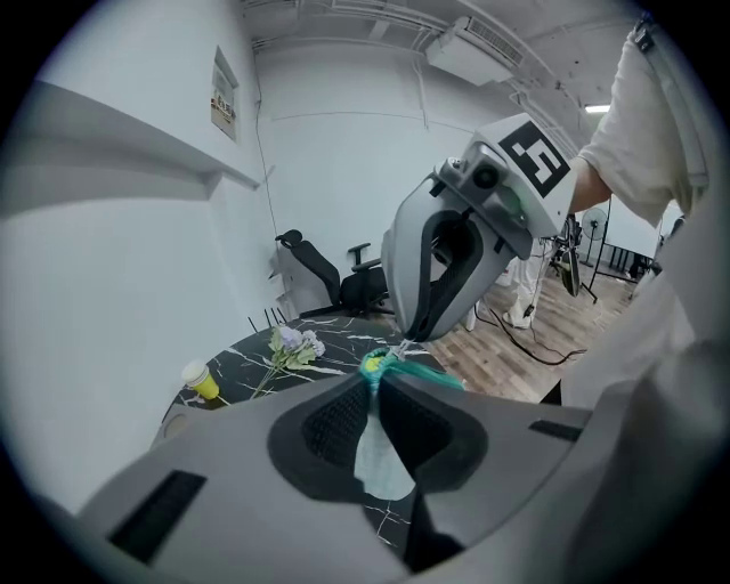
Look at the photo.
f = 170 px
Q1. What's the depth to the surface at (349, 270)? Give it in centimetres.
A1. 191

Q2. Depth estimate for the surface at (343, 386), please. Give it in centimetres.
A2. 9

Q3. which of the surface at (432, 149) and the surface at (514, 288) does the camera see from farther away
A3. surface at (514, 288)

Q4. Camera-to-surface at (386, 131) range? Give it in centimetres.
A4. 142

